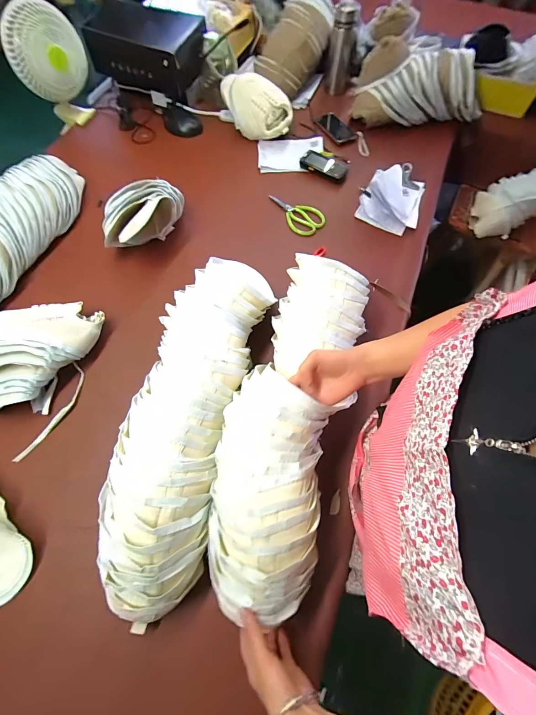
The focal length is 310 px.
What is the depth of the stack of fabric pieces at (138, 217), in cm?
78.6
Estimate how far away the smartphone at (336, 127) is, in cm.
106.5
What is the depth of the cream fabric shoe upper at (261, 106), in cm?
97.8
